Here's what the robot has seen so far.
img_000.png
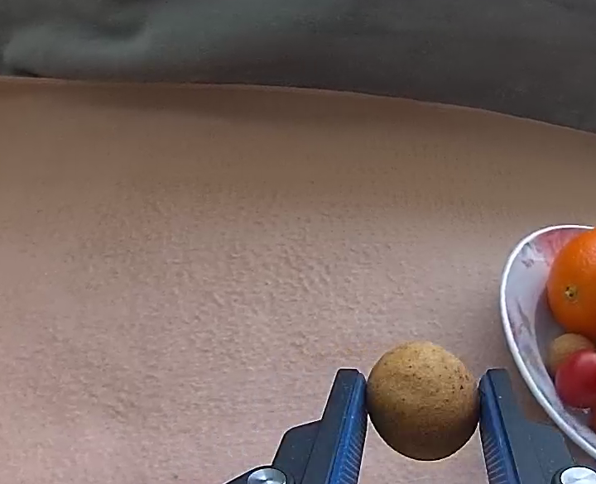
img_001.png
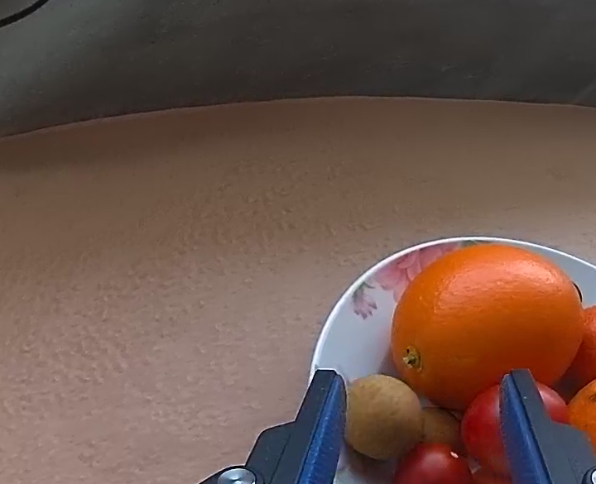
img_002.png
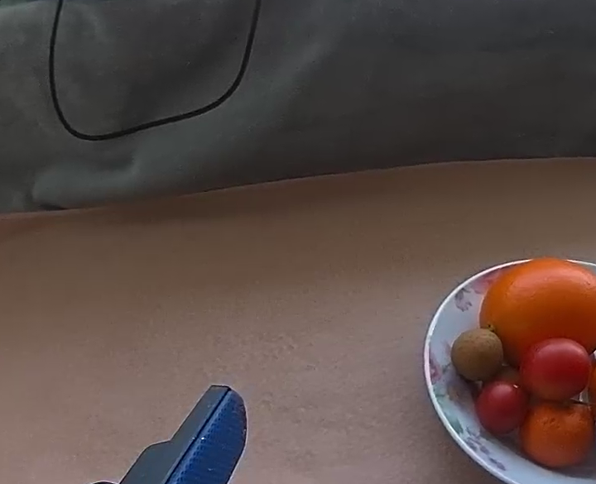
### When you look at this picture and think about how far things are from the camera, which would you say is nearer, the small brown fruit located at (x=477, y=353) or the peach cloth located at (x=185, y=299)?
the small brown fruit

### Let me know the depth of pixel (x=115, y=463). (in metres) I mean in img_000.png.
0.169 m

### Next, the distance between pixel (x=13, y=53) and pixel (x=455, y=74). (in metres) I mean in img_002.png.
0.362 m

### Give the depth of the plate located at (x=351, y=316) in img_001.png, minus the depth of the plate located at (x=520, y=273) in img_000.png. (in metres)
-0.043 m

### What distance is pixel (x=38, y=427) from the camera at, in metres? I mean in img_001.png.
0.175 m

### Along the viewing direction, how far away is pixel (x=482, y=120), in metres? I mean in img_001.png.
0.356 m

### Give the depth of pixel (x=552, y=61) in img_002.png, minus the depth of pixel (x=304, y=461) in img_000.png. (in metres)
0.287 m

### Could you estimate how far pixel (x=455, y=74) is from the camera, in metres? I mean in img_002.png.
0.376 m

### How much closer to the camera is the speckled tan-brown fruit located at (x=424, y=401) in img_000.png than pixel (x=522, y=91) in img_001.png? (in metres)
0.267 m

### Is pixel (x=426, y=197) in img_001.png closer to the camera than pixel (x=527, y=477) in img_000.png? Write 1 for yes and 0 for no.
0

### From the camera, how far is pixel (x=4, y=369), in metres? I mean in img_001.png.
0.191 m

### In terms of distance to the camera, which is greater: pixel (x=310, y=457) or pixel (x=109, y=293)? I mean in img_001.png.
pixel (x=109, y=293)

